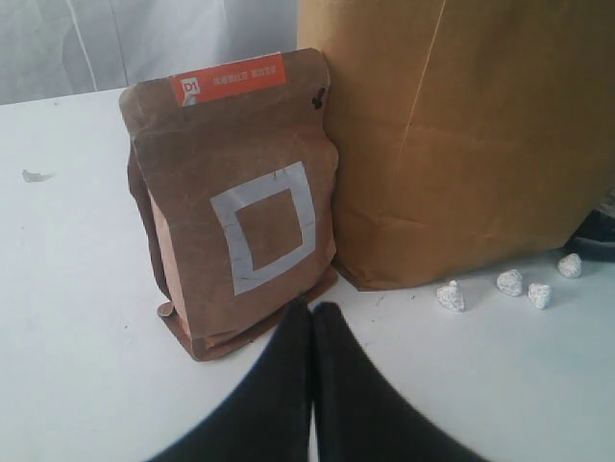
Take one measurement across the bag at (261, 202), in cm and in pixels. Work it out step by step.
Real size ≈ 11.5 cm
Endpoints: (145, 226), (333, 188)
Size in the image = sqrt((333 - 145)^2 + (226 - 188)^2) = 192 px
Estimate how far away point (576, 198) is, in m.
0.312
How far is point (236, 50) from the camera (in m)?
0.740
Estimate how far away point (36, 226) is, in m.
0.394
